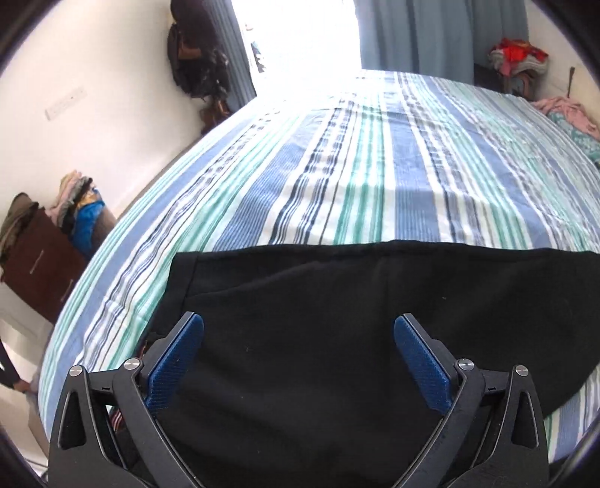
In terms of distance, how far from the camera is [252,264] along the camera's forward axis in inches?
9.00

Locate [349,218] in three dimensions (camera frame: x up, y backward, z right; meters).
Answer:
(0.034, -0.257, 0.059)

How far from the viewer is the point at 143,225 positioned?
0.330 metres

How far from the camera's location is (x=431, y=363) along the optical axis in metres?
0.068

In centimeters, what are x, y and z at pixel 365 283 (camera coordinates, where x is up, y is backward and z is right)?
(-3.0, -19.2, 5.8)

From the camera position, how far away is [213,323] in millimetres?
186

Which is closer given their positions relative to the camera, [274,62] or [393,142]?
[393,142]

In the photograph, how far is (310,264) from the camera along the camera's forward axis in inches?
8.54

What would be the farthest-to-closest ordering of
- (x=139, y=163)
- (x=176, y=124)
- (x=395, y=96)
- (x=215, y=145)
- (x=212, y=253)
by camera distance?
(x=176, y=124) > (x=139, y=163) > (x=395, y=96) > (x=215, y=145) > (x=212, y=253)

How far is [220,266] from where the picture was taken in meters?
0.233

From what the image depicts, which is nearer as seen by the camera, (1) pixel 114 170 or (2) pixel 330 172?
(2) pixel 330 172

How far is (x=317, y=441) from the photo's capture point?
0.117 meters

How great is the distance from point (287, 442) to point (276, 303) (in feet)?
0.379

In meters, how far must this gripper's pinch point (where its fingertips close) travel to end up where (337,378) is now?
0.066

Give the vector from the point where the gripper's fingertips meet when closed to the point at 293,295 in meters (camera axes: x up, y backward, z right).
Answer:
(-0.006, -0.066, -0.004)

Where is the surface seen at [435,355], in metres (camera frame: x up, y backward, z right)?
(-0.041, -0.070, 0.053)

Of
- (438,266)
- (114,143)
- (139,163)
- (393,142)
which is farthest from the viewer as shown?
(139,163)

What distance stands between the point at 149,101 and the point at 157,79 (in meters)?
0.235

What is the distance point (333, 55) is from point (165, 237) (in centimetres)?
268.3

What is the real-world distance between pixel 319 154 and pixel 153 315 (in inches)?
13.38

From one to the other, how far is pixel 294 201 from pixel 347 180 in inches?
3.14

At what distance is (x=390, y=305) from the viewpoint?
0.173 metres

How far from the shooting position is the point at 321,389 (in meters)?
0.142

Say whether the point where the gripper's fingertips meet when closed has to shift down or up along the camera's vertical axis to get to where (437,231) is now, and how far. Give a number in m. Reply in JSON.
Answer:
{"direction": "up", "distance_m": 0.054}

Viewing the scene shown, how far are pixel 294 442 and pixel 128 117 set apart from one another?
203.9cm

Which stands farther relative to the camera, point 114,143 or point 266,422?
point 114,143

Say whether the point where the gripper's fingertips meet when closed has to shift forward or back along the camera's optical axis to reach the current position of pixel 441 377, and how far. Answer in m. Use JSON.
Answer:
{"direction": "back", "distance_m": 0.071}
